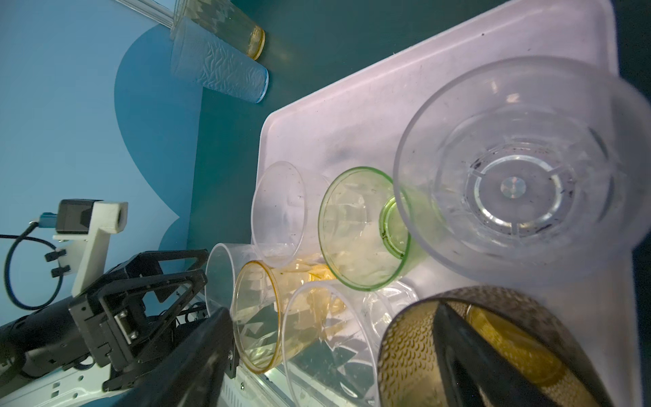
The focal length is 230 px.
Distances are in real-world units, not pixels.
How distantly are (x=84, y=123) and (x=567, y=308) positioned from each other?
89.6 centimetres

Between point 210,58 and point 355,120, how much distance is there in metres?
0.253

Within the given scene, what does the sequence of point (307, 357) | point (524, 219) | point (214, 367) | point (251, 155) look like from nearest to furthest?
1. point (214, 367)
2. point (524, 219)
3. point (307, 357)
4. point (251, 155)

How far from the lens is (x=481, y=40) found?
18.0 cm

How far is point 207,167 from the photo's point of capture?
24.21 inches

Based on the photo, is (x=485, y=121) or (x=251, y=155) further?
(x=251, y=155)

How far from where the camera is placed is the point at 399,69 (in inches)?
9.01

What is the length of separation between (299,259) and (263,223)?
0.196 ft

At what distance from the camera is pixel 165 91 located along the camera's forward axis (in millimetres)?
684

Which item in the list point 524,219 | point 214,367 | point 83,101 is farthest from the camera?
point 83,101

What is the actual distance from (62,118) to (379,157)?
0.771 m

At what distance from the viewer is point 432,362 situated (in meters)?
0.118

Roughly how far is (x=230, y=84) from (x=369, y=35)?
0.243 metres

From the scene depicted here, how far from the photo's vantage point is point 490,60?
0.571 ft

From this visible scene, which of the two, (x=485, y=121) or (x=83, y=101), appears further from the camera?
(x=83, y=101)

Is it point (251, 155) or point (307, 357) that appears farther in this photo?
point (251, 155)

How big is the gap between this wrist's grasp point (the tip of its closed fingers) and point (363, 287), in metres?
0.053

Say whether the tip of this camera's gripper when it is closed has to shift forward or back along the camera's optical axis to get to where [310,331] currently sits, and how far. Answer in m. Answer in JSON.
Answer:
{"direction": "forward", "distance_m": 0.087}

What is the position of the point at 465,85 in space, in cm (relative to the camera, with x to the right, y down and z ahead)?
(6.3, -4.3, 10.5)

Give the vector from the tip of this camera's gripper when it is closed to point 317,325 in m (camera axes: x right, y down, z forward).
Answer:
(-0.007, 0.055, 0.091)

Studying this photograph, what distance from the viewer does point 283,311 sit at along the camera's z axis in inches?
6.78

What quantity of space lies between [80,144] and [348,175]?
75.4 centimetres

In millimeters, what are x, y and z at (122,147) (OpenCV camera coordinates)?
(-555, -100, 615)

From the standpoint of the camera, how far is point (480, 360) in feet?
0.222

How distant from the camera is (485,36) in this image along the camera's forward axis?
178 mm

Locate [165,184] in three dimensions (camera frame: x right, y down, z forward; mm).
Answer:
(-475, -7, 669)

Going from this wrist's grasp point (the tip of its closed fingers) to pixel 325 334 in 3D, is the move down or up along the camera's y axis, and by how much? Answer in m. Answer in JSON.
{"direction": "down", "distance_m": 0.066}
